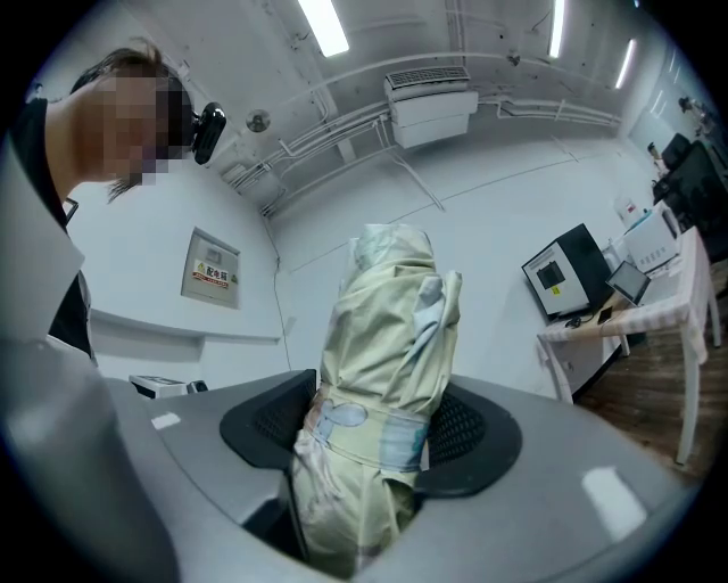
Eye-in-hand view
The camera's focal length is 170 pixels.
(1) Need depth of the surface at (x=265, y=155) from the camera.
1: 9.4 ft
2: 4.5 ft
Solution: 2
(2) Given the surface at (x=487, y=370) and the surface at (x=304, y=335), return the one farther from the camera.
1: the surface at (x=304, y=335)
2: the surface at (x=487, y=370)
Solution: 1
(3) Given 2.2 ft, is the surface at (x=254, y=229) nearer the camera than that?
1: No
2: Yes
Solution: 1
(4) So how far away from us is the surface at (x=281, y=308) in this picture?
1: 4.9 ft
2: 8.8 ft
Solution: 1
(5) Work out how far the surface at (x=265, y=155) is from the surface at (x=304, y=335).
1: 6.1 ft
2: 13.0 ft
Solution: 1
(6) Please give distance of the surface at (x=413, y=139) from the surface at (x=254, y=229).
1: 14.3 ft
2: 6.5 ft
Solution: 2
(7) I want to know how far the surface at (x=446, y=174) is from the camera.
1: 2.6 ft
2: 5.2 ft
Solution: 2
